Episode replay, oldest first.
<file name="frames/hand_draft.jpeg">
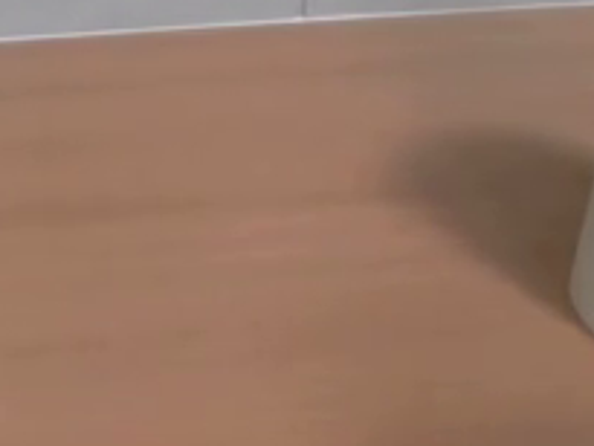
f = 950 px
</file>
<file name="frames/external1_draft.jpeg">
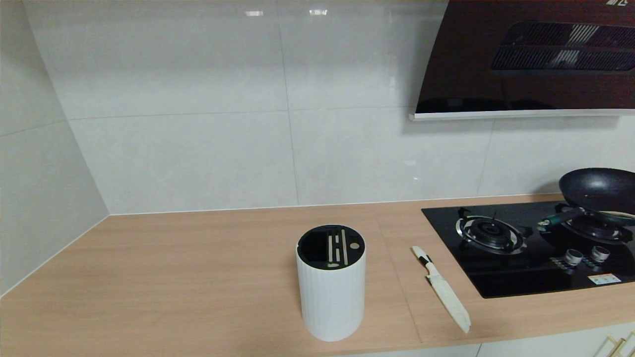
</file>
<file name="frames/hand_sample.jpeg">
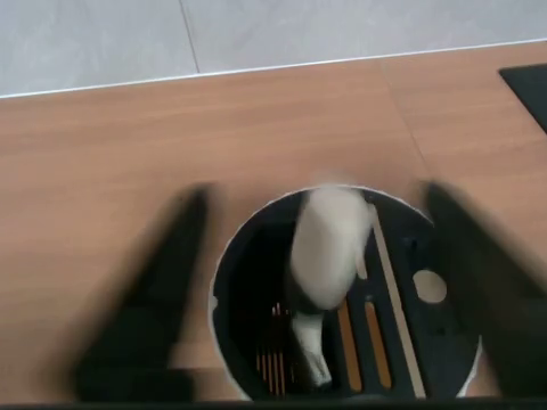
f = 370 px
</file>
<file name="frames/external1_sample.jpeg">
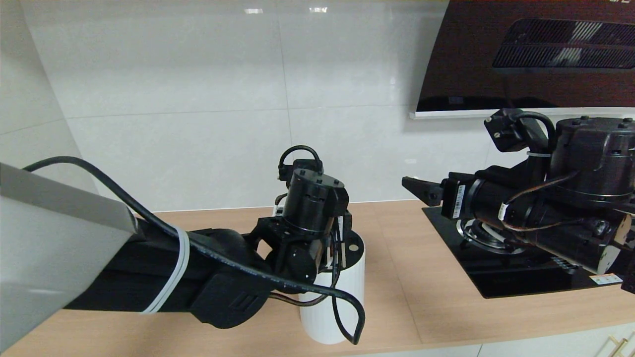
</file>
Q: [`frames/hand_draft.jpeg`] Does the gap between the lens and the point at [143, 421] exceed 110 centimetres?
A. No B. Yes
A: A
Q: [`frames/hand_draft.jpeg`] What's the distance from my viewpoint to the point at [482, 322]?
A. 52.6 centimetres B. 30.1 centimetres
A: A
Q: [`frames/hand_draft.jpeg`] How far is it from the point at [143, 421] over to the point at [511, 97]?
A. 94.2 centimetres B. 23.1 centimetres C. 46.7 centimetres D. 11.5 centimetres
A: C
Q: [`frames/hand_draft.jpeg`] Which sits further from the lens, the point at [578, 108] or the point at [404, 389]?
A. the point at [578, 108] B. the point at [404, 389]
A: A
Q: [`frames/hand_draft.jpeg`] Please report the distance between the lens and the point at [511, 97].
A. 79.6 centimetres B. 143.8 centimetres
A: A
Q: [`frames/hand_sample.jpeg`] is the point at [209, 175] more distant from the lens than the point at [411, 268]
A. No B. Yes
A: B
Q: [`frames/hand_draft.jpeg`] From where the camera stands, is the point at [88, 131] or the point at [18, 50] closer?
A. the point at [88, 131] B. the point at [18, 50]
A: A
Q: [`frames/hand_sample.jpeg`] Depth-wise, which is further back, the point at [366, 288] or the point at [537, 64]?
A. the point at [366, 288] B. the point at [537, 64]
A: B
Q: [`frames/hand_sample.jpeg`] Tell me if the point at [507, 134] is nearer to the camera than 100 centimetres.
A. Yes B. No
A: A
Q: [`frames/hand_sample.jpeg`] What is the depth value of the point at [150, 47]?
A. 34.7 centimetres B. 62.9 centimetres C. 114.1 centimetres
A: B
